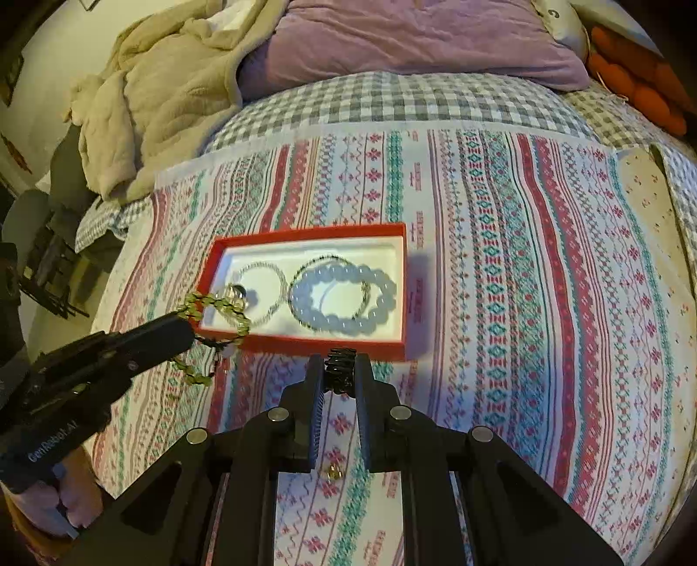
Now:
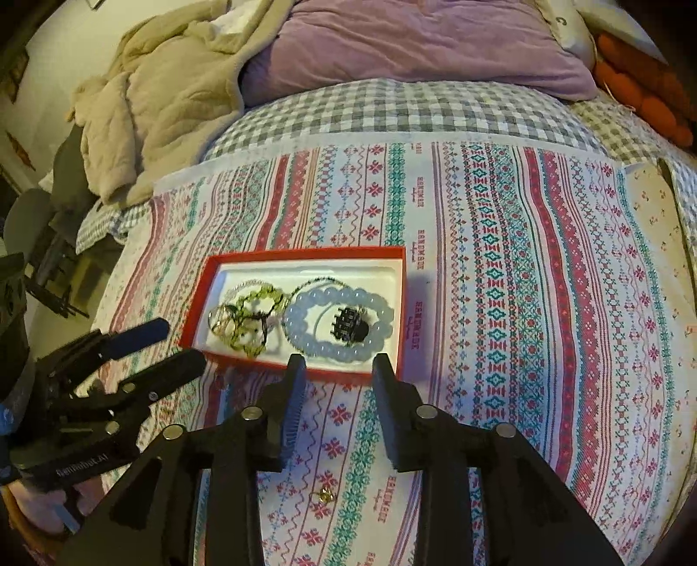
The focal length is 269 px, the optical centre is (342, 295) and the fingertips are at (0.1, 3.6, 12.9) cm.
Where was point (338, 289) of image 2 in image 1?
[342, 266]
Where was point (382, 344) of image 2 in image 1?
[386, 317]
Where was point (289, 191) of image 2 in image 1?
[290, 179]
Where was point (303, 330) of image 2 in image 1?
[309, 306]
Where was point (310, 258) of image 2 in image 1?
[313, 238]
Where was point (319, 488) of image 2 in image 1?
[327, 466]
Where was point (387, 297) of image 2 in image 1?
[389, 272]
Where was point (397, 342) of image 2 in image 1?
[400, 315]
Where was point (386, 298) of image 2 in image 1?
[388, 273]
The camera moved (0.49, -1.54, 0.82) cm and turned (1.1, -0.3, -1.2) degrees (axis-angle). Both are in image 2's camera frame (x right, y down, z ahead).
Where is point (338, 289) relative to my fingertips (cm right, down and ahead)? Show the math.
Same point in image 1: (342, 266)
Lens distortion: small
Without the rotation = (342, 266) rotated by (-1.1, 0.3, 1.2) degrees = (344, 271)
Disparity in y = 271 − 289 = -18 px
Pixels from centre = 271 − 295 = -24 px
Depth = (focal length × move down − pixels from centre × move ahead) ÷ disparity = (269 × (-1.54) − (-24) × 0.82) ÷ (-18) = (-414.26 − (-19.68)) ÷ (-18) = -394.58 ÷ (-18) = 21.9 cm
Right of the camera = (x − centre x) × depth ÷ focal length = (338 − 342) × 21.9 ÷ 269 = -0.3 cm
Down from the camera = (y − centre y) × depth ÷ focal length = (289 − 295) × 21.9 ÷ 269 = -0.5 cm
From the fingertips = (right, down, depth) − fingertips = (-0.3, -0.5, 21.9) − (0.1, 3.6, 12.9) = (-0.4, -4.1, 9.0) cm
Between the fingers? no
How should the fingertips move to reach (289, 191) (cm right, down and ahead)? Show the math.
Same point in image 1: (290, 179)
Lens distortion: small
Without the rotation = (290, 179) rotated by (-1.1, 0.3, 1.2) degrees = (294, 184)
Disparity in y = 184 − 191 = -7 px, too small to triangulate
Estimated depth ≈ 32.5 cm
Right of the camera ≈ -6.9 cm
Down from the camera ≈ -13.4 cm
From the fingertips = (right, down, depth) − fingertips = (-6.9, -13.4, 32.5) − (0.1, 3.6, 12.9) = (-7.0, -17.0, 19.6) cm
Between the fingers? no
